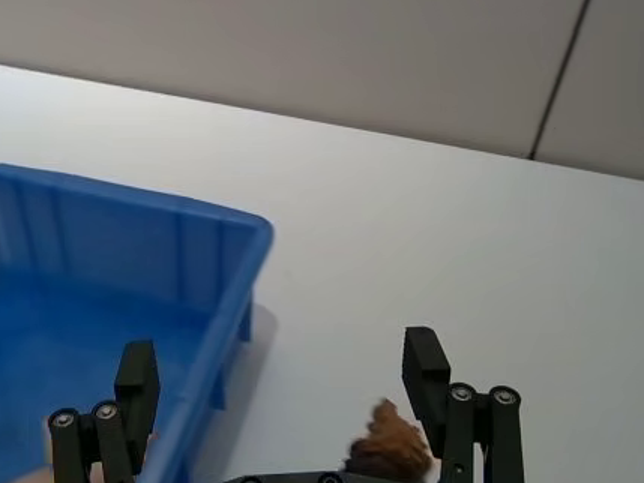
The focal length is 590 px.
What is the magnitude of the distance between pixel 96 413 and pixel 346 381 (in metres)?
0.197

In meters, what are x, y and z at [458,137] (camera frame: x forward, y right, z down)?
(0.553, 0.124, -0.097)

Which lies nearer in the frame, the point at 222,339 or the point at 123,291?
the point at 222,339

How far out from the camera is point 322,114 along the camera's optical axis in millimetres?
566

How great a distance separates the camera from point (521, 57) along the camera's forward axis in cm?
49.8

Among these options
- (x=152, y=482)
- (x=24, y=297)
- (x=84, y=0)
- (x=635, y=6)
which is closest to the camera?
(x=152, y=482)

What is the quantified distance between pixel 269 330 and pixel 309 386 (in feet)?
0.146

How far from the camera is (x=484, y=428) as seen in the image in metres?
0.156

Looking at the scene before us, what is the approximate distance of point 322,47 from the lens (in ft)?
1.724

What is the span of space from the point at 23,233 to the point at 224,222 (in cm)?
13.1

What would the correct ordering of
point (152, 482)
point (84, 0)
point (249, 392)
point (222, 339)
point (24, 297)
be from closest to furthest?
point (152, 482), point (222, 339), point (249, 392), point (24, 297), point (84, 0)

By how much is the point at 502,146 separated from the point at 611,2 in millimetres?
143

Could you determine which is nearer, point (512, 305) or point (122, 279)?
point (122, 279)

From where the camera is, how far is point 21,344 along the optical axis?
12.21 inches

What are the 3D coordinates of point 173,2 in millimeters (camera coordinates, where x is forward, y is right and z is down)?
(525, -138, -223)

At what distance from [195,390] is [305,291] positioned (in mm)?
161

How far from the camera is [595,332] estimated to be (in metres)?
0.383

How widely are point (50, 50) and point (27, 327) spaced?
14.89 inches

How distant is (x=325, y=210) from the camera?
451mm

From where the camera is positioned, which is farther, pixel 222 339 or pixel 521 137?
pixel 521 137

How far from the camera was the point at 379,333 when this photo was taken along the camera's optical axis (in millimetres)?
360

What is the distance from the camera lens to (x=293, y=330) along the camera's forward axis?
0.353 m

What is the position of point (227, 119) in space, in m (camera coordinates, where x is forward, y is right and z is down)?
(0.545, -0.089, -0.115)
